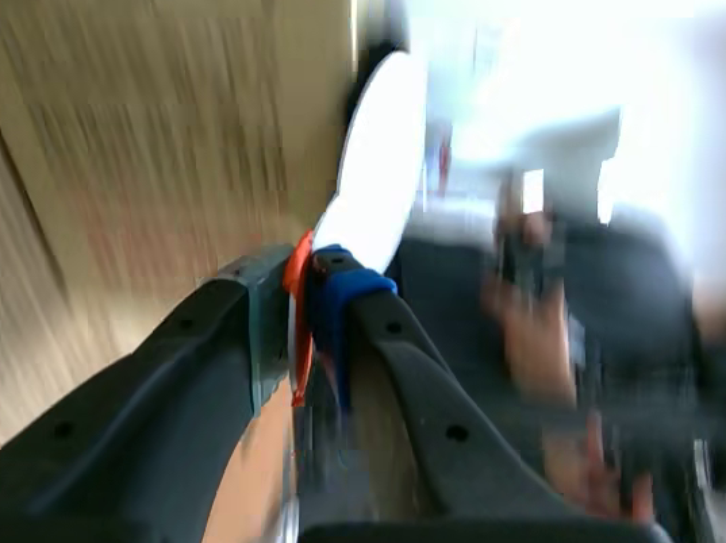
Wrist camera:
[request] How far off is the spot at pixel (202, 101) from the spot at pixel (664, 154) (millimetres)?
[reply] 2742 mm
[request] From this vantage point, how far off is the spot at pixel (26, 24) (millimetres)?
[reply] 124 mm
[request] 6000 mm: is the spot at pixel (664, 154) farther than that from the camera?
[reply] no
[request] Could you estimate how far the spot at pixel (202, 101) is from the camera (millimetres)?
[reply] 133 mm
